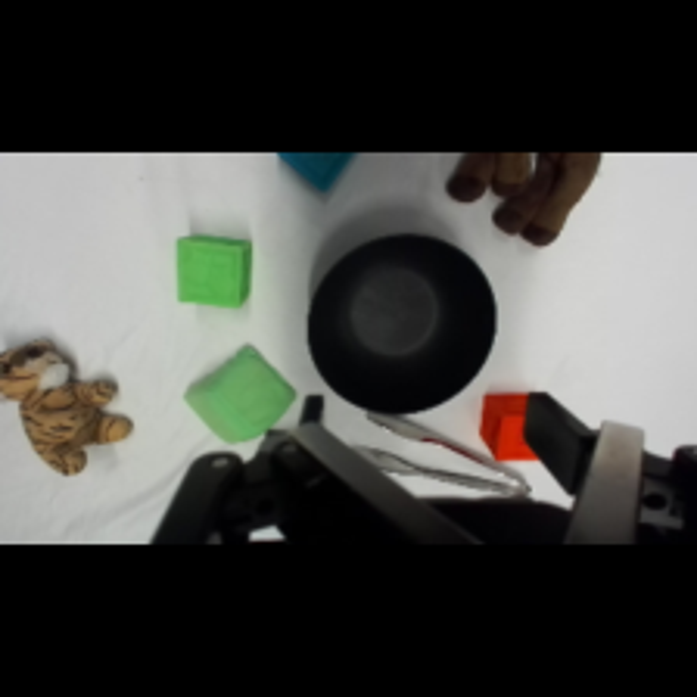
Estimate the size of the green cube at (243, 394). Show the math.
True size ≈ 9.2 cm
Opposite edges: (210, 428), (270, 369)
Apparent size = √((270 - 210)² + (428 - 369)²) = 84 px
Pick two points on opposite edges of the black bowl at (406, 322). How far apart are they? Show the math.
True size ≈ 17.7 cm
Opposite edges: (309, 325), (496, 325)
Apparent size = 496 - 309 = 187 px
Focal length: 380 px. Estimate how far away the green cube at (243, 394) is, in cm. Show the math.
Distance from the camera = focal length · true size / apparent size = 380 · 9.2 / 84 = 41.6 cm
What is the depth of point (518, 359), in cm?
43.2
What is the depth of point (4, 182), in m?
0.349
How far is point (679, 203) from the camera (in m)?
0.384
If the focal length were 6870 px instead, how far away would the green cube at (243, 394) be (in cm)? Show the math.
Distance from the camera = focal length · true size / apparent size = 6870 · 9.2 / 84 = 752.4 cm
